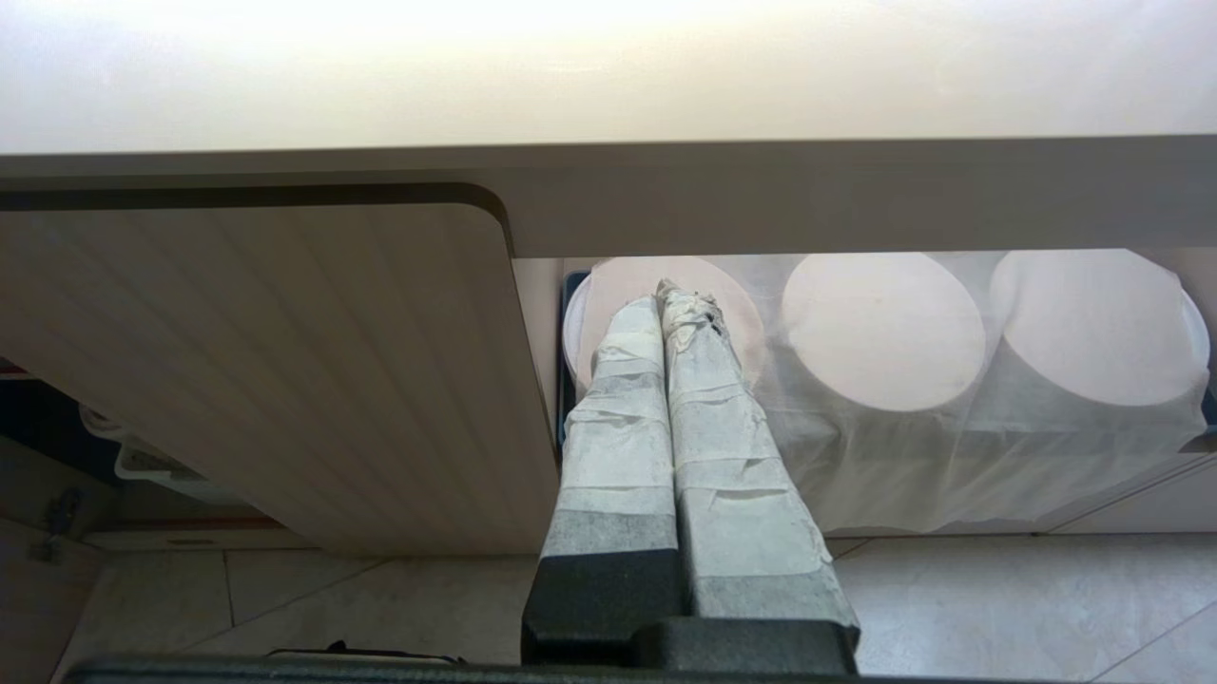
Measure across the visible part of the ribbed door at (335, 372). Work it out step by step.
Actual size ≈ 39.7 cm
Endpoints: (39, 377), (534, 369)
Size in pixels = sqrt((534 - 39)^2 + (377 - 369)^2) = 495 px
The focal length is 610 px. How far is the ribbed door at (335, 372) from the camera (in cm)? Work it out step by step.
Depth = focal length * actual size / size in pixels = 610 * 39.7 / 495 = 48.9 cm
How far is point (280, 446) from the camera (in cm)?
62.0
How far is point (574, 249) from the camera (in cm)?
39.3
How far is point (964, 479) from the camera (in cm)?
74.7
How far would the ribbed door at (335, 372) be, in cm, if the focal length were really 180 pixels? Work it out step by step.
Depth = focal length * actual size / size in pixels = 180 * 39.7 / 495 = 14.4 cm
